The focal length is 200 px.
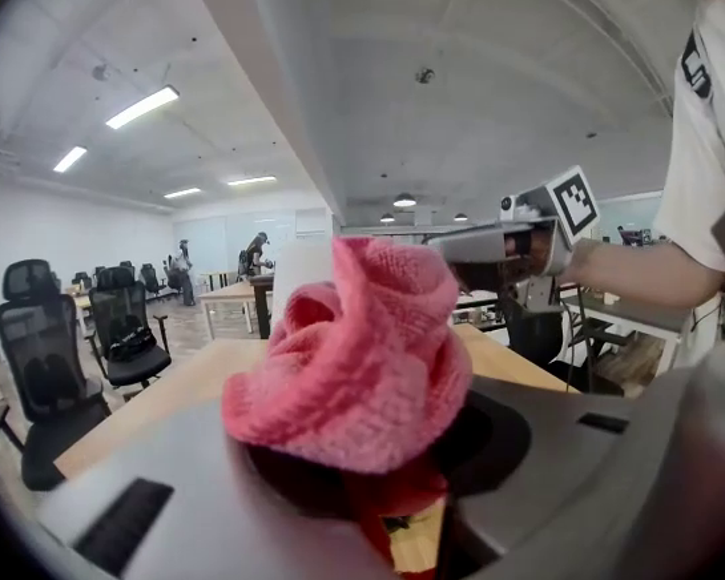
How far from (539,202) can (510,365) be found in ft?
1.84

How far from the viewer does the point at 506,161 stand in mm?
3460

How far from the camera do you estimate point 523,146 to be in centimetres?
275.2

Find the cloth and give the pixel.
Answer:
[353,358]

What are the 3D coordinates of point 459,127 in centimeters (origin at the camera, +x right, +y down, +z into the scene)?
(169.8, -288.8, 262.3)

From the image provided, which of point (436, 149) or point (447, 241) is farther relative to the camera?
point (436, 149)

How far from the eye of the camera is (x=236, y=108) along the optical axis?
7.127ft

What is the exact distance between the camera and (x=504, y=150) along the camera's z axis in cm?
305.8

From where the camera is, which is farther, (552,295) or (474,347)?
(474,347)

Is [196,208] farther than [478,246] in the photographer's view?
Yes

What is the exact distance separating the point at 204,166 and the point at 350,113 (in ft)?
13.09

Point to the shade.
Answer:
(299, 264)

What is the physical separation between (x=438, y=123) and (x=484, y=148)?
1.38 metres

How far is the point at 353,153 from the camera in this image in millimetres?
3757

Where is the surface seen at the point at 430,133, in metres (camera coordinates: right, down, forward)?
(1.234, -2.915, 2.942)

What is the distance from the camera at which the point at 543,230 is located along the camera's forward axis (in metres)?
0.15

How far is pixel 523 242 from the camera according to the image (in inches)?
6.42

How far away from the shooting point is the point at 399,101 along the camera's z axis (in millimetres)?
2212

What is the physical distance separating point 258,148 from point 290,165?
3.299 ft
